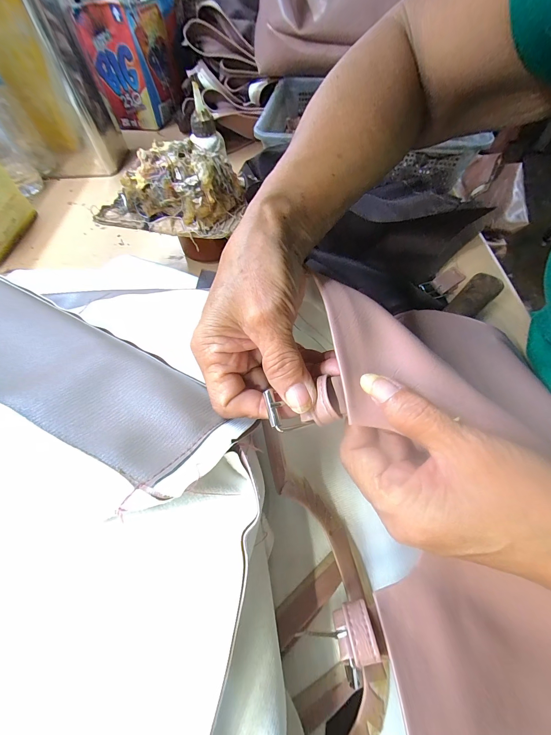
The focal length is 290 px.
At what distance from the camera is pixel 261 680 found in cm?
12.6

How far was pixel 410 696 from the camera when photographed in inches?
4.98

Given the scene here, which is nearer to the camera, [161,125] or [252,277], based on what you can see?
[252,277]

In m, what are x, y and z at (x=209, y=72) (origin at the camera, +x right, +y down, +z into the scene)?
(-0.124, -0.554, 0.541)

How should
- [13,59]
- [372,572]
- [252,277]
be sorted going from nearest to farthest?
[252,277]
[372,572]
[13,59]

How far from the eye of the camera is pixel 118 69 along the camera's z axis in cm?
54.1

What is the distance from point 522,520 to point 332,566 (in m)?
0.114

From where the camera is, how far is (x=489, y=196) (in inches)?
36.94

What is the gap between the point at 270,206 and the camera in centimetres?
15.2

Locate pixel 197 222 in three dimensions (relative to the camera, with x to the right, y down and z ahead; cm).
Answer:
(-8.2, -15.2, 30.3)

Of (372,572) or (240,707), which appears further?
(372,572)

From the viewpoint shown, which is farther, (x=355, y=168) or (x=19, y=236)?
(x=19, y=236)

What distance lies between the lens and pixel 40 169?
20.23 inches

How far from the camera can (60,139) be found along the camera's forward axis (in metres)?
0.479

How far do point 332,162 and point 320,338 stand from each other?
128mm

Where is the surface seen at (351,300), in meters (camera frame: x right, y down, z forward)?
(0.043, -0.038, 0.163)

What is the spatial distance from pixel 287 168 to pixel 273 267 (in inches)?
2.79

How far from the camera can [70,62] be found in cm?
45.5

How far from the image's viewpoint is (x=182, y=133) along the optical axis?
0.579m

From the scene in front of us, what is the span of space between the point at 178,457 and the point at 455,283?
353mm

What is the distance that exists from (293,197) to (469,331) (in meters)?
0.204

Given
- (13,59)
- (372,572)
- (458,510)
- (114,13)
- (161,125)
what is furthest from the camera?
(161,125)

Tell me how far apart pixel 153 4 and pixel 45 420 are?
2.484 feet
